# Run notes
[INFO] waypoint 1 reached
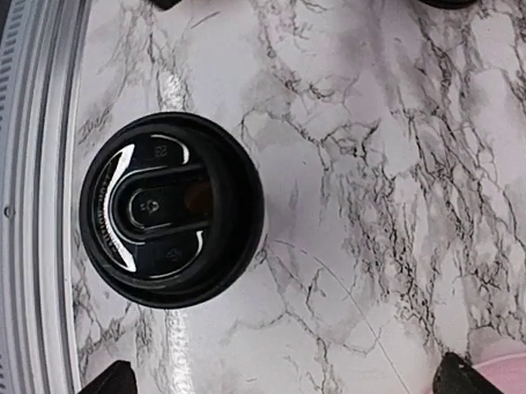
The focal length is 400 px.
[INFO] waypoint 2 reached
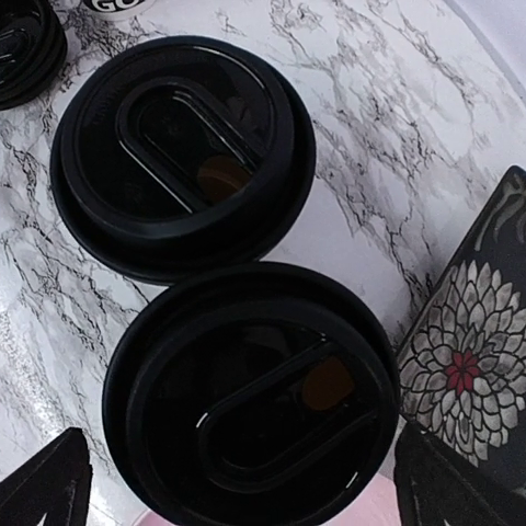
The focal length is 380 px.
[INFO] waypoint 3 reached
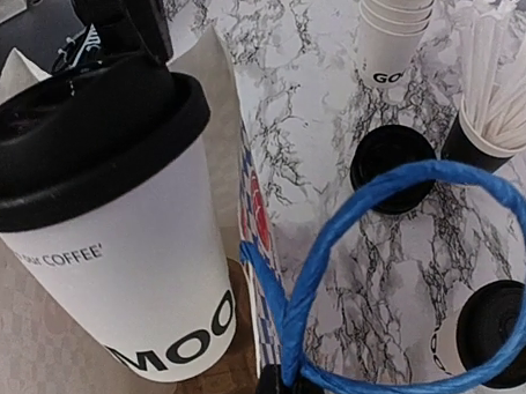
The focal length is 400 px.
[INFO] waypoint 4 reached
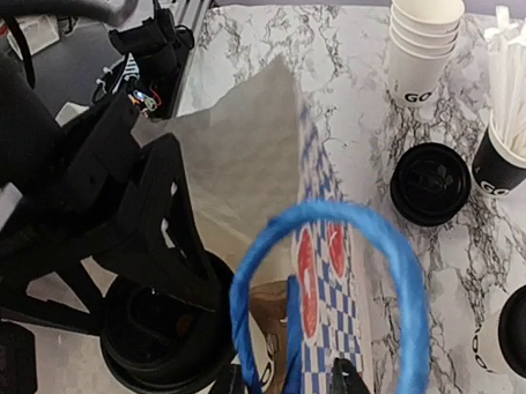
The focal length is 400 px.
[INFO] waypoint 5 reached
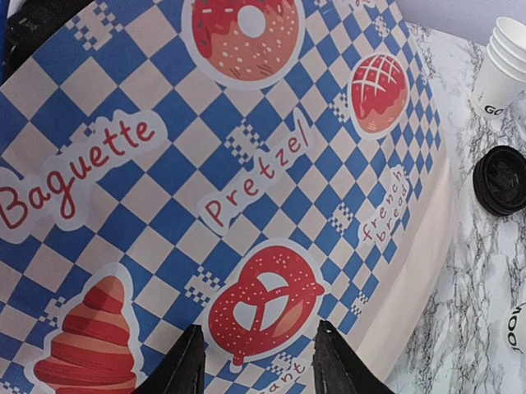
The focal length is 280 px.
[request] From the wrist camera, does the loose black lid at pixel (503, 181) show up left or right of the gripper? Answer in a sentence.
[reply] Aligning the TCP with the loose black lid at pixel (503, 181) requires a shift to the right.
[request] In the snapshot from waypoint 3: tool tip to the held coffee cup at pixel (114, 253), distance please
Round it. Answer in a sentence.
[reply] The held coffee cup at pixel (114, 253) sits 6 centimeters from the gripper's fingertips.
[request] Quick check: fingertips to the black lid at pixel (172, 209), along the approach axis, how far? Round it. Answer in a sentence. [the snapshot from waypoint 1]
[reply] Ignoring sideways offset, the black lid at pixel (172, 209) is ahead of the fingertips along the tool axis by 8 centimeters.
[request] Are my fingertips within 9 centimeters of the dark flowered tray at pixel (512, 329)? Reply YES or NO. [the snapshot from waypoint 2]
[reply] NO
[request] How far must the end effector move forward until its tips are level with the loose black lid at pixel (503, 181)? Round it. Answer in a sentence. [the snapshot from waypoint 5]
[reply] For the fingertips to be even with the loose black lid at pixel (503, 181), the arm must advance 20 centimeters.
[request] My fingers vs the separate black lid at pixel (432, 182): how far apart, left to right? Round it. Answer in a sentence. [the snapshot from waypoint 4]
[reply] The lateral offset of the separate black lid at pixel (432, 182) from the gripper fingertips is 17 centimeters to the right.
